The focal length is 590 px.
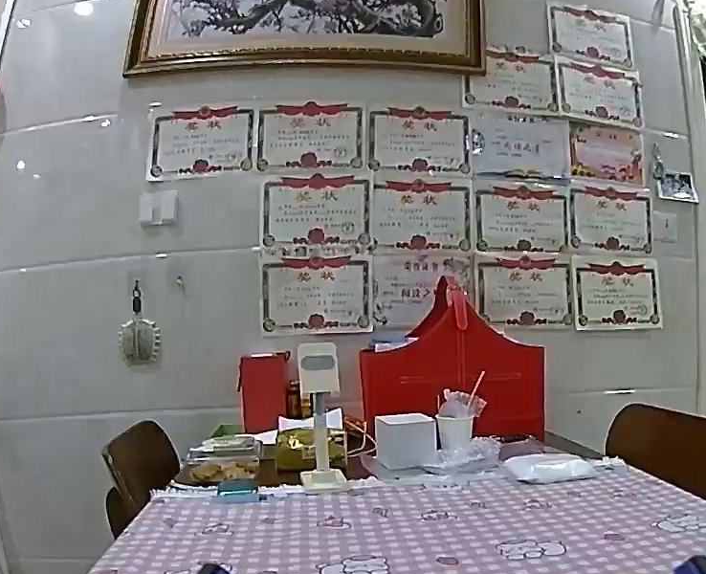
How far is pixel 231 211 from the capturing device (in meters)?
1.484

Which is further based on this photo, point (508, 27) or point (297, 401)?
point (508, 27)

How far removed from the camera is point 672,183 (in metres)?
1.590

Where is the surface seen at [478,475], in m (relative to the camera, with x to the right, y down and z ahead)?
(0.212, 0.319, 0.950)

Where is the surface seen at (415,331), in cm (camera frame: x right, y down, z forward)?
(15.9, 11.3, 149.4)

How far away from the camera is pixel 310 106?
59.79 inches

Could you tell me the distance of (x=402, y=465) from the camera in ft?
3.448

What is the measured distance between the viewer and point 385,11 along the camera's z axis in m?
1.539

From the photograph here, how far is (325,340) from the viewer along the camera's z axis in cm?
147.9

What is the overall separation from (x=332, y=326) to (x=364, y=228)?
0.262 m

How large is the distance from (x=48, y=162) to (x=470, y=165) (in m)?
1.148

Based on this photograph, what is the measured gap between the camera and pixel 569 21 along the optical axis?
5.245 ft

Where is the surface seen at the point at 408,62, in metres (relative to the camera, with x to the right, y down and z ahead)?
(0.128, -0.616, 1.529)

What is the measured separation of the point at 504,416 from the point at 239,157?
92.4 centimetres

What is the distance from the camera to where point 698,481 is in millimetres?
882

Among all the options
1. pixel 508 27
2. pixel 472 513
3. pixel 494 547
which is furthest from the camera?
pixel 508 27

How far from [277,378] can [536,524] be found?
0.736 meters

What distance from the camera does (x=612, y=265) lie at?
1555mm

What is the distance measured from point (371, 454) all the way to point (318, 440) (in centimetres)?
21.4

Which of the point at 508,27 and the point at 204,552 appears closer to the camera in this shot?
the point at 204,552

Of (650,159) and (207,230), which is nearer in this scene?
(207,230)

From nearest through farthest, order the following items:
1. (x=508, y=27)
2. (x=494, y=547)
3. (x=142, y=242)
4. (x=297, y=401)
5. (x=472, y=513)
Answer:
(x=494, y=547) < (x=472, y=513) < (x=297, y=401) < (x=142, y=242) < (x=508, y=27)

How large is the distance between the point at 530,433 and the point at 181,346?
0.883m
